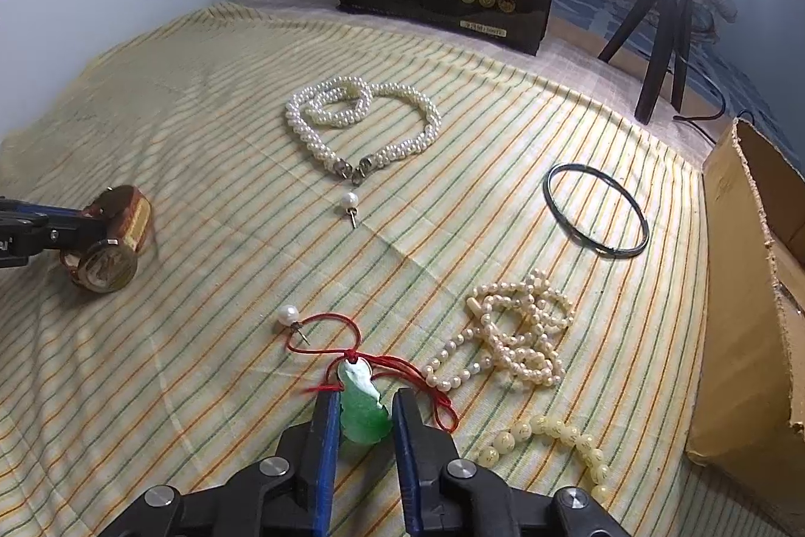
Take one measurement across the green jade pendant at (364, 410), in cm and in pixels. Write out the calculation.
Actual size: about 3.1 cm
Edge pixels: (361, 358), (367, 446)
Apparent size = sqrt((367 - 361)^2 + (446 - 358)^2) = 88 px
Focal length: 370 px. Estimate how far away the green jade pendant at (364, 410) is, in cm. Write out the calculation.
Distance = focal length * actual size / apparent size = 370 * 3.1 / 88 = 13.0 cm
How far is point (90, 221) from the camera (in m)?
0.154
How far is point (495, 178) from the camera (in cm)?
18.2
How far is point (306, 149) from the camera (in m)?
0.197
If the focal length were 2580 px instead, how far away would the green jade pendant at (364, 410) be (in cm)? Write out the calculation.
Distance = focal length * actual size / apparent size = 2580 * 3.1 / 88 = 90.9 cm
